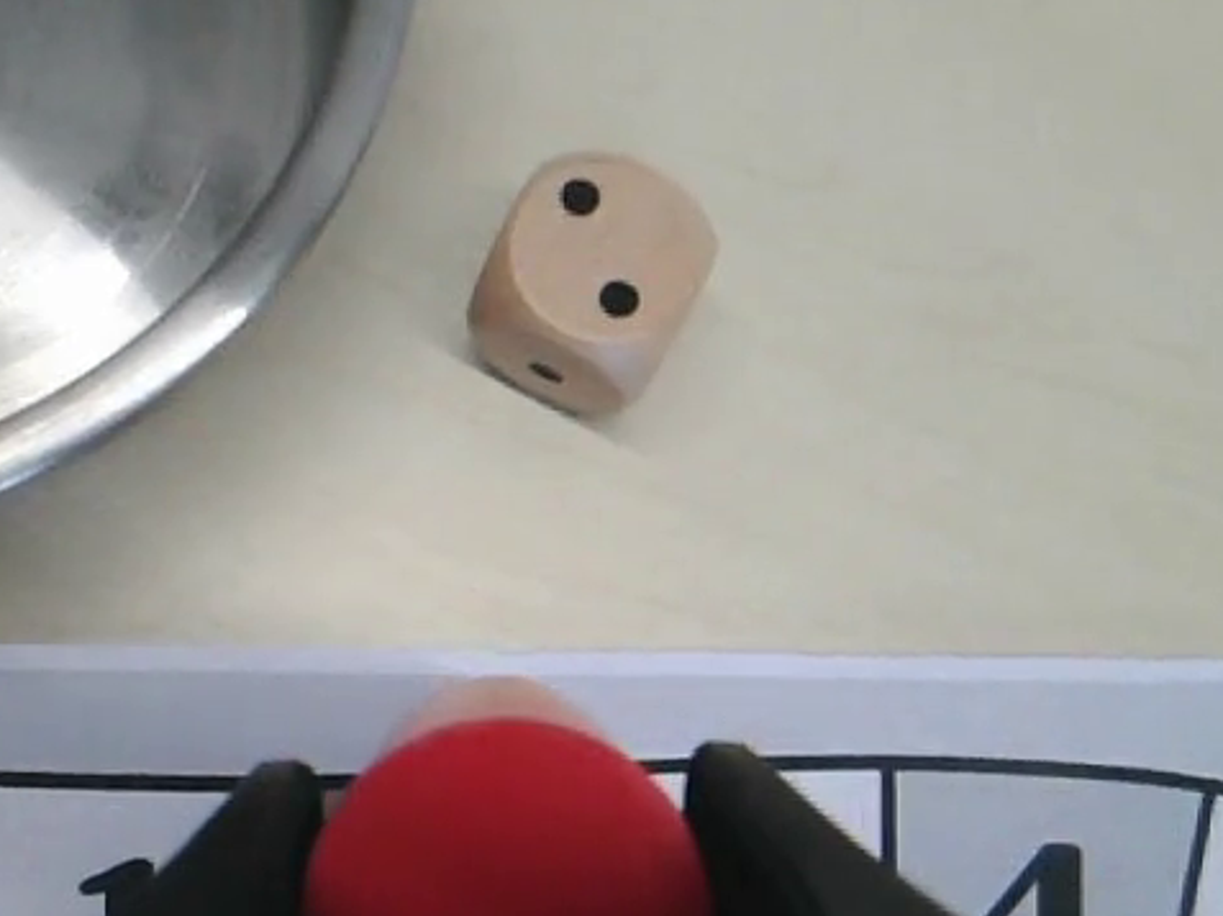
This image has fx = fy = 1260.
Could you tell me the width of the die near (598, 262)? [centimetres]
2.9 centimetres.
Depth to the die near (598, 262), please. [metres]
0.180 metres.
